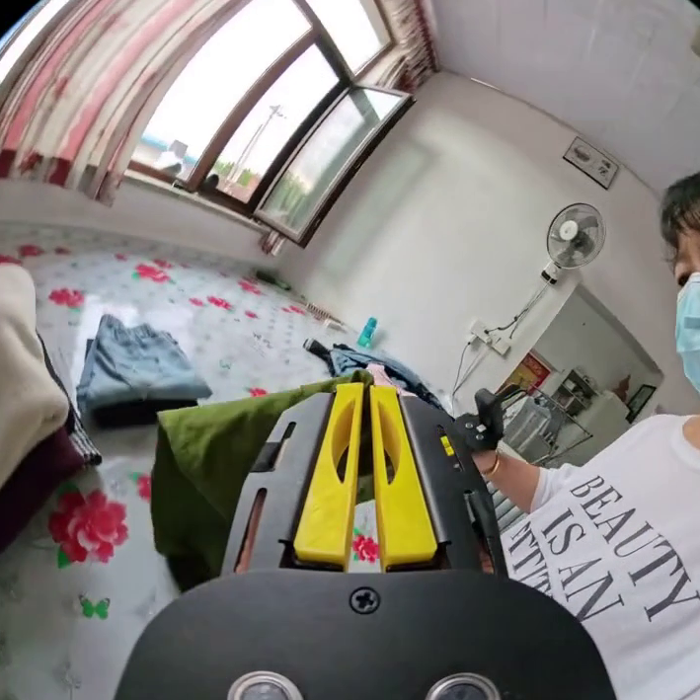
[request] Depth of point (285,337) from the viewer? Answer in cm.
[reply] 146 centimeters.
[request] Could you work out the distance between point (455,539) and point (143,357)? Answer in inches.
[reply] 29 inches.
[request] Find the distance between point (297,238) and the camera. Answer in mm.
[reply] 1930 millimeters.
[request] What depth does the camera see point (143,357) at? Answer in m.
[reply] 0.57 meters.
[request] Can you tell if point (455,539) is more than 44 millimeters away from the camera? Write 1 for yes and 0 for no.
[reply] 1
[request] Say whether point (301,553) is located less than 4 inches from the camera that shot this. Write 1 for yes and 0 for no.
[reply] 1
